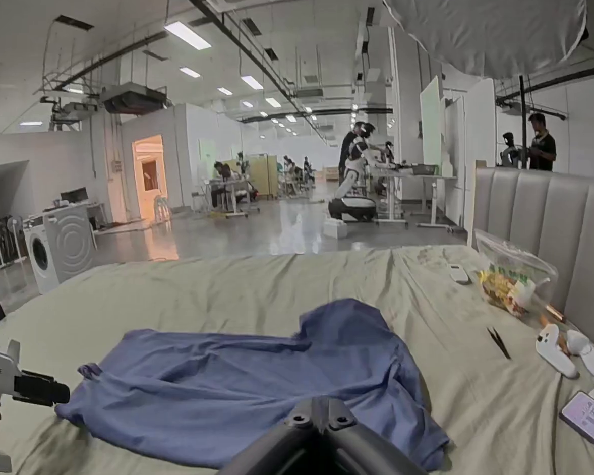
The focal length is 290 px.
**Give the depth of the surface at <207, 403> relative to the camera. (Unit: metres)**
approx. 0.403 m

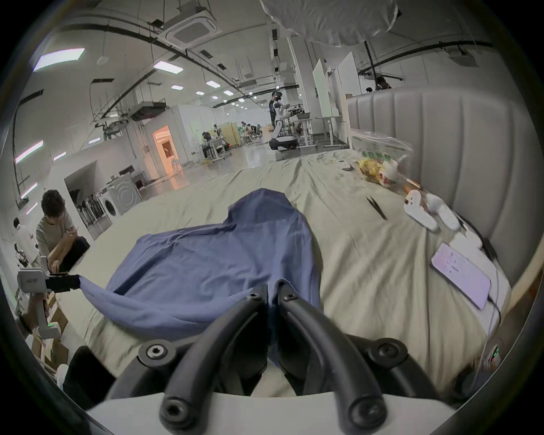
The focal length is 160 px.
**Give the depth of the surface at <131, 190> relative to the camera. (Unit: metres)**
approx. 2.123 m

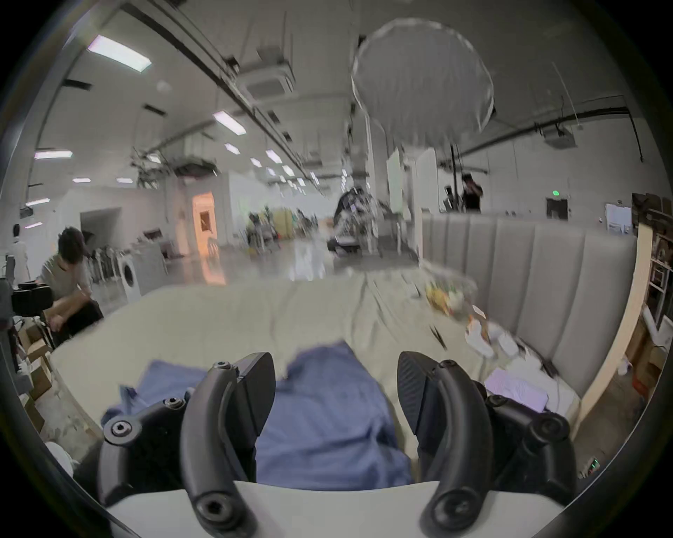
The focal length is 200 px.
**Give the depth of the surface at <298, 150> relative to the camera. (Unit: metres)**
approx. 7.042 m

